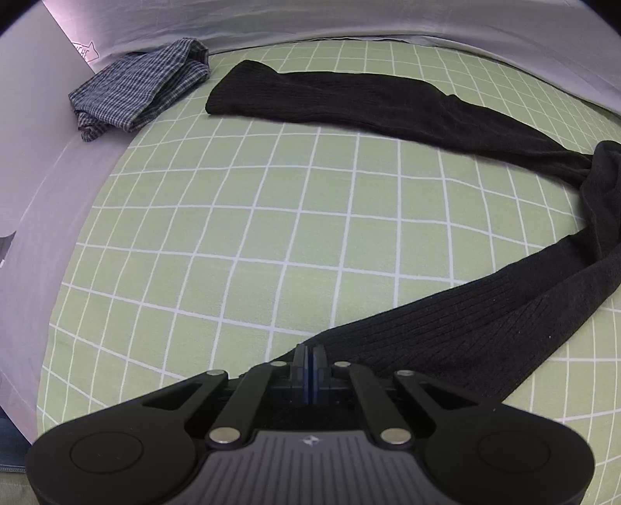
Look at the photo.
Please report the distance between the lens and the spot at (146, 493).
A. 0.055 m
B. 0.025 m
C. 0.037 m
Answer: C
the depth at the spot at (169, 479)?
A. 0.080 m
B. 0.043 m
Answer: B
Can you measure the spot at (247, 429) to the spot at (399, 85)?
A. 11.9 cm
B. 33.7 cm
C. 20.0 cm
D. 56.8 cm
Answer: B
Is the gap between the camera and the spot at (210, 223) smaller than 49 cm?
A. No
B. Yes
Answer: B
